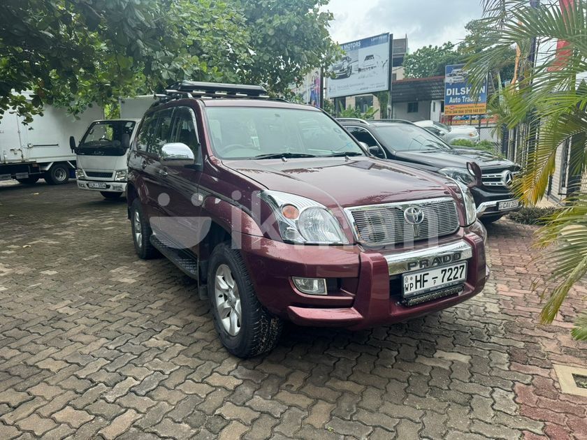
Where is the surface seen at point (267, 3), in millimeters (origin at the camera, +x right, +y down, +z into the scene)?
(-723, -5990, 12836)

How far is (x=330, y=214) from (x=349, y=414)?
115 cm

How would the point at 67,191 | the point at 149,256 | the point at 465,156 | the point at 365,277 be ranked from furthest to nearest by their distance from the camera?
the point at 67,191 > the point at 465,156 > the point at 149,256 > the point at 365,277

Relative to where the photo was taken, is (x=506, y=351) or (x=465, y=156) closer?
(x=506, y=351)

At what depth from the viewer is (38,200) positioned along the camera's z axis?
11875 mm

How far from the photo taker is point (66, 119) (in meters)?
15.3

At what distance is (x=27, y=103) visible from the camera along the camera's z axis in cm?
1130

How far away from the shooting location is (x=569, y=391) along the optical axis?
280cm

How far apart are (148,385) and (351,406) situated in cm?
128

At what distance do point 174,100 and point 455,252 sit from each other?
314 centimetres

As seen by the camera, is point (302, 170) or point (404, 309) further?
point (302, 170)

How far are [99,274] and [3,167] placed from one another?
11.3 meters

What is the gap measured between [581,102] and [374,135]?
4447mm

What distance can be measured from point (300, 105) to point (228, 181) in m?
1.77

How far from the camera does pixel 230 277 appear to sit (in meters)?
3.23

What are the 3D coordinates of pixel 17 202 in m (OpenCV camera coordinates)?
(-7.00, -0.45, 11.80)

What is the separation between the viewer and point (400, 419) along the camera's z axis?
8.46ft

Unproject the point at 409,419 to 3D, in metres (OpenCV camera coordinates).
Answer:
(0.64, 1.10, 2.57)

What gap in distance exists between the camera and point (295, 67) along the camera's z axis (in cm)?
1370

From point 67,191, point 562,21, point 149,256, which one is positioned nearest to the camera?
point 562,21

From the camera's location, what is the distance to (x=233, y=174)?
130 inches

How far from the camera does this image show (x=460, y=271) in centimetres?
311

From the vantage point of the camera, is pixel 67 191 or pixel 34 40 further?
pixel 67 191
